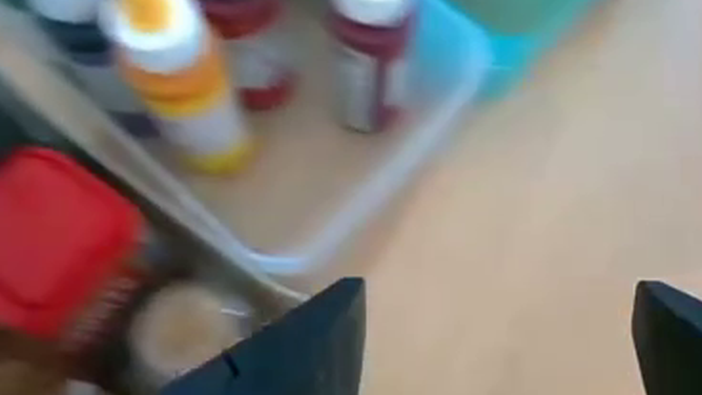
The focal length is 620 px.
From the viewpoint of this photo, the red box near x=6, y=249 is 196 millimetres away.
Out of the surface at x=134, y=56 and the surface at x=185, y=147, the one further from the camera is the surface at x=185, y=147.
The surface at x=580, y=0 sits 317 millimetres from the camera.
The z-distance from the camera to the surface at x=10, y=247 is 196 millimetres.
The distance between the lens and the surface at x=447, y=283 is 278 millimetres.
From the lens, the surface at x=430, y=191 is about 293 millimetres away.
